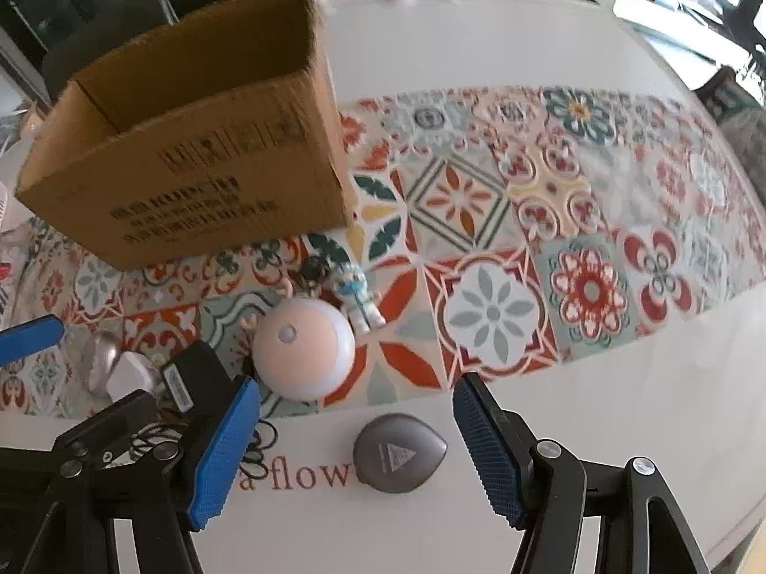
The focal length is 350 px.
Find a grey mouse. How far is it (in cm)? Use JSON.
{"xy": [399, 450], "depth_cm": 20.1}
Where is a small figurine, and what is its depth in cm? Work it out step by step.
Location: (350, 285)
Endpoints: (342, 263), (373, 328)
Apparent span = sqrt((373 - 342)^2 + (328 - 263)^2) = 72 px
Physical span: about 5.0 cm
Depth = focal length * physical span / apparent span = 350 * 5.0 / 72 = 24.3 cm
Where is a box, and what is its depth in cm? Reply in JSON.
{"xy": [198, 138], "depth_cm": 16.0}
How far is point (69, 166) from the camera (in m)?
0.150
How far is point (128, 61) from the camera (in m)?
0.210
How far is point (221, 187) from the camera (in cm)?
20.5
